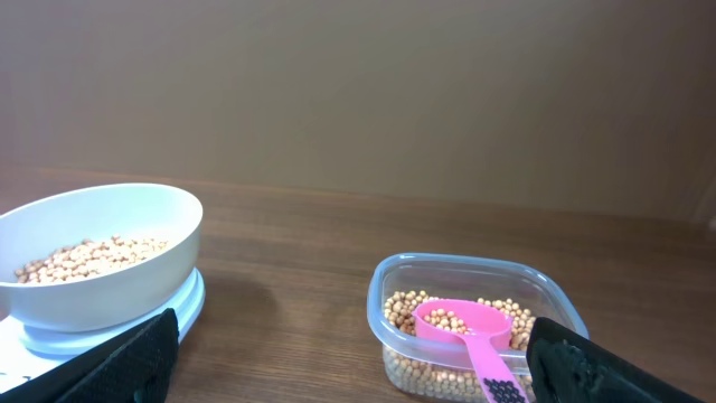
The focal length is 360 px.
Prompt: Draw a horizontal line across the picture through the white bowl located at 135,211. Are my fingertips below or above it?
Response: Below.

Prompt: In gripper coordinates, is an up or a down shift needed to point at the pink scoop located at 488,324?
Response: Down.

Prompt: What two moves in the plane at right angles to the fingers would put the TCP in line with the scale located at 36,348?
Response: Left by 9.5 in, down by 5.6 in.

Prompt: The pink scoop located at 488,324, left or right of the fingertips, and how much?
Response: Right by 4.4 in.

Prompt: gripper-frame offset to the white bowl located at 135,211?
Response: Left by 9.0 in, down by 3.7 in, forward by 10.4 in.

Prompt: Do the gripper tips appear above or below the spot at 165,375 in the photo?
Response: Above.

